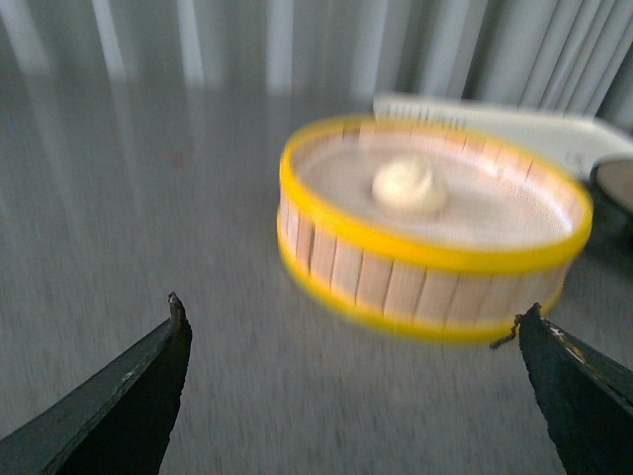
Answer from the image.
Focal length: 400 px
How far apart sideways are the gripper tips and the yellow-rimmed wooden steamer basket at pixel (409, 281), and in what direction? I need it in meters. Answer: Should be 0.041m right.
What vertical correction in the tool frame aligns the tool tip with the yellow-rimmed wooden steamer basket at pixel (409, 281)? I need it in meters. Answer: The up/down move of the end effector in its own frame that lines it up with the yellow-rimmed wooden steamer basket at pixel (409, 281) is 0.054m down.
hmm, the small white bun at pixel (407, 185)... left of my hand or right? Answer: For the small white bun at pixel (407, 185), it's right.
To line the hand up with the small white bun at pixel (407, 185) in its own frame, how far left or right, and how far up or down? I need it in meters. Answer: In the tool frame, pointing the fingers straight at the small white bun at pixel (407, 185) calls for a shift of 0.058m right and 0.037m down.
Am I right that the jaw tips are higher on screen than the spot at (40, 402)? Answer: Yes.
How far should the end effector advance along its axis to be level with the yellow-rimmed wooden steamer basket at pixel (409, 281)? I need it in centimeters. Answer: About 9.6cm.
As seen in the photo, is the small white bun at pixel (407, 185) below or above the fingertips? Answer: In the photo, the small white bun at pixel (407, 185) is above the fingertips.
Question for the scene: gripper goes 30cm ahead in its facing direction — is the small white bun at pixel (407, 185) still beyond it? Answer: No
